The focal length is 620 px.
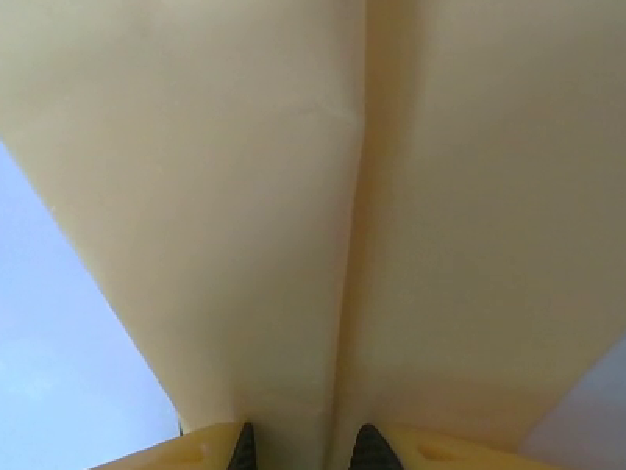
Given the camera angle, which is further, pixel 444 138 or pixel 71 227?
pixel 71 227

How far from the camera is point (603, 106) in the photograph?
6.9cm

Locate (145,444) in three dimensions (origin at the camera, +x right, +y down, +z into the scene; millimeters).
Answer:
(-29, 37, 108)

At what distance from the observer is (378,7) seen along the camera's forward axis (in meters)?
0.07

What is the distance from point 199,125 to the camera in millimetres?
91

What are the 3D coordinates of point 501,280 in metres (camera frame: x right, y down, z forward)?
(0.024, 0.006, 0.078)

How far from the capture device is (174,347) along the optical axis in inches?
4.00

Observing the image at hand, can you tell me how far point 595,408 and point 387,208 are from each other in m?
0.04

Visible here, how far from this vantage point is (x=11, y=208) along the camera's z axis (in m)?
0.11

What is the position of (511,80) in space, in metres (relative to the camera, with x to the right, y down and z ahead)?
(0.023, -0.018, 0.072)

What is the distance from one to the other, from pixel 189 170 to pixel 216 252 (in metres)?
0.01

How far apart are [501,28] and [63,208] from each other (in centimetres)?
7.5

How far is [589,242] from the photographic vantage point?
2.90 inches

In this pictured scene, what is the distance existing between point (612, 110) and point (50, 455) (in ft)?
0.37

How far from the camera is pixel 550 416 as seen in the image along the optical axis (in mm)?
81

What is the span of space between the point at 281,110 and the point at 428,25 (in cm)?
2.3

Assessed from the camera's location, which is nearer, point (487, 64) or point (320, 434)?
point (487, 64)

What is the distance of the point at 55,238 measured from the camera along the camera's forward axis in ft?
0.35

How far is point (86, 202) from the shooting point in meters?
0.10

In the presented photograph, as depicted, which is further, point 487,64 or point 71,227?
point 71,227
